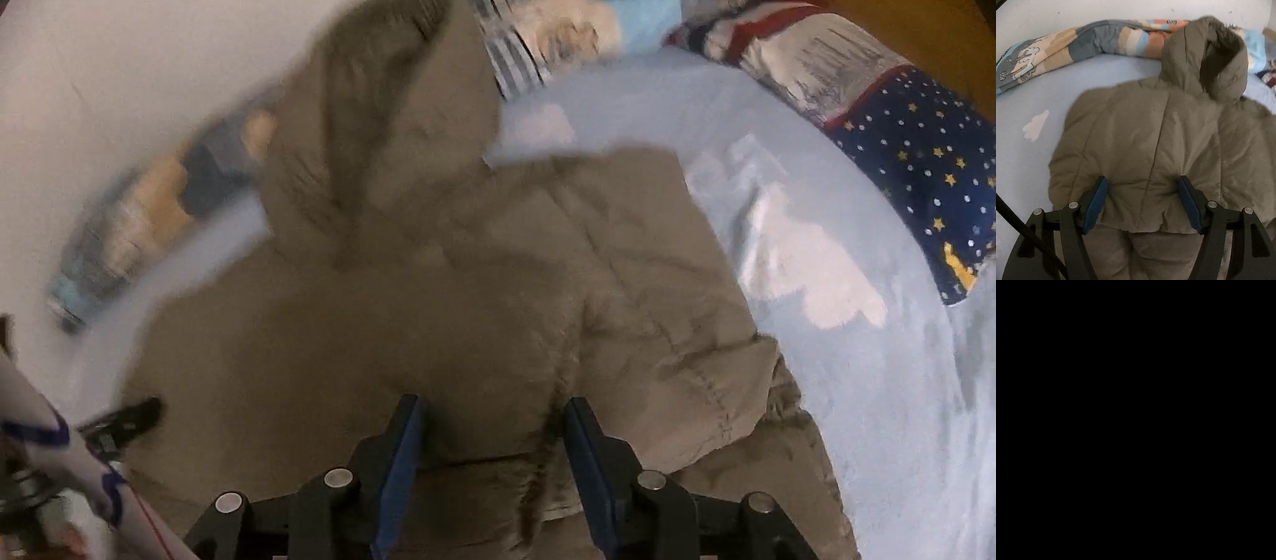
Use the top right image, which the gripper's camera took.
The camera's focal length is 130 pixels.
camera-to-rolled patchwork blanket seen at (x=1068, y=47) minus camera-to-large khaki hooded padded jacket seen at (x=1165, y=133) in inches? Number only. 7.9
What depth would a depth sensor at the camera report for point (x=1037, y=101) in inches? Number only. 11.8
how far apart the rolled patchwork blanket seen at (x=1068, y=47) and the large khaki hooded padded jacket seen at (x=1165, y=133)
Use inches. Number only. 18.8
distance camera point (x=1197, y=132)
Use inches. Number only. 6.1
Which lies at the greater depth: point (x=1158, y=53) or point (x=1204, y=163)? point (x=1158, y=53)
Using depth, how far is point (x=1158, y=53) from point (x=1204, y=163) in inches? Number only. 15.4
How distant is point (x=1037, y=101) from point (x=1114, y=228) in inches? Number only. 15.3
